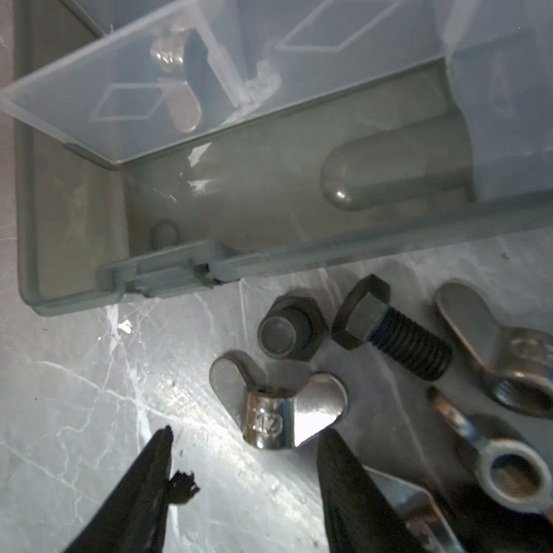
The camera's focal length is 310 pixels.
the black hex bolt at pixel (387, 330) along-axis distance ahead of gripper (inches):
0.7
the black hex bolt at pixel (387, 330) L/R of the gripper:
right
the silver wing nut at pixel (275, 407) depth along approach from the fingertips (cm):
1.4
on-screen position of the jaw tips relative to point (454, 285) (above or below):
below
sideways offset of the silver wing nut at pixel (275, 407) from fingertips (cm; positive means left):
-1.2
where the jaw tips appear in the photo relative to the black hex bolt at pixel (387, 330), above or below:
below
